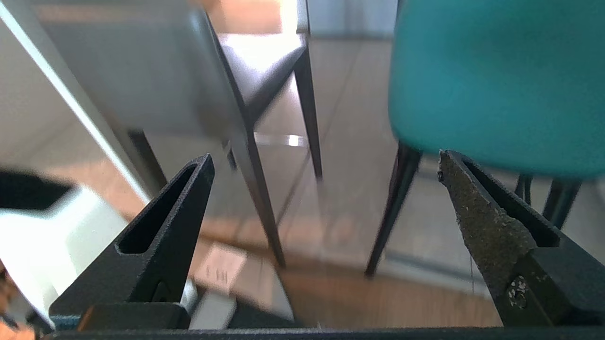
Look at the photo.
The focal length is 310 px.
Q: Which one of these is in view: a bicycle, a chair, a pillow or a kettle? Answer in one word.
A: Chair
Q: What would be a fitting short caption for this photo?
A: Gripper facing chairs on a floor
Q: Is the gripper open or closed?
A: It is open
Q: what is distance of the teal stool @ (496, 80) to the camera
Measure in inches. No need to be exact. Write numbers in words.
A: fourteen inches
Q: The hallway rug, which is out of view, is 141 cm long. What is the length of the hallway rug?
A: The hallway rug is 141 cm long.
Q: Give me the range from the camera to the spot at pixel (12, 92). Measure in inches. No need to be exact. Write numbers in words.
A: sixty inches
